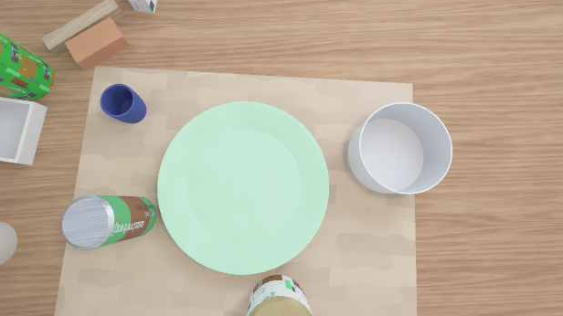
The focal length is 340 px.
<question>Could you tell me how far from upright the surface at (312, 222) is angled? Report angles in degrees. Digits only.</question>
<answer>62</answer>
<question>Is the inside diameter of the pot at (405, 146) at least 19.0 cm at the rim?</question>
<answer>Nope</answer>
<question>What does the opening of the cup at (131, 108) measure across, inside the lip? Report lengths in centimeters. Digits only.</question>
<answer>4.0</answer>
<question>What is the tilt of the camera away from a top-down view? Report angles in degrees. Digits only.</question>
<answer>8</answer>
